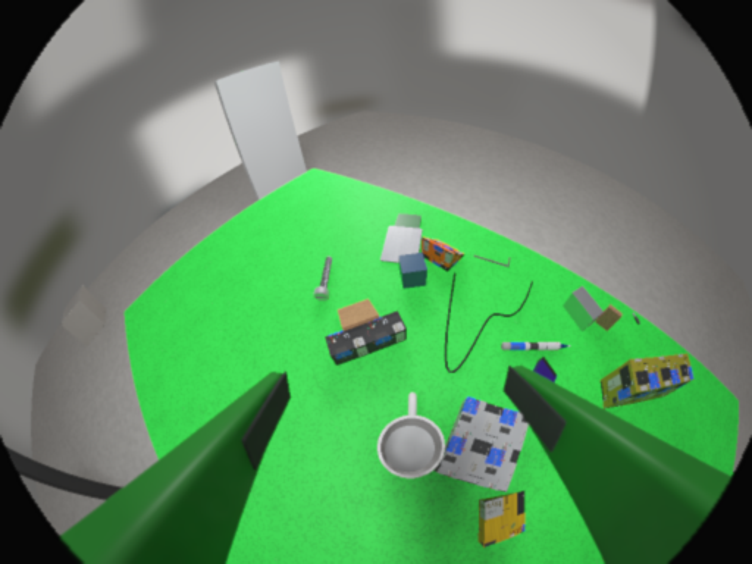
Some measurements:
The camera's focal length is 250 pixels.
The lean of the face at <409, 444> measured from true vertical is 90°.
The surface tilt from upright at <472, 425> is 90°.
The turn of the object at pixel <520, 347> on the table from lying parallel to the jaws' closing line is 10°.
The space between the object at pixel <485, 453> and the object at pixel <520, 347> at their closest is 10.4 cm.
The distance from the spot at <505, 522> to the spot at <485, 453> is 11.9 cm.
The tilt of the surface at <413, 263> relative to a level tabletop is 1°.
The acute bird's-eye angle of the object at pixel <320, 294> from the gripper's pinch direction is 88°.
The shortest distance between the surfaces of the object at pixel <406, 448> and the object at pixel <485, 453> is 0.7 cm.
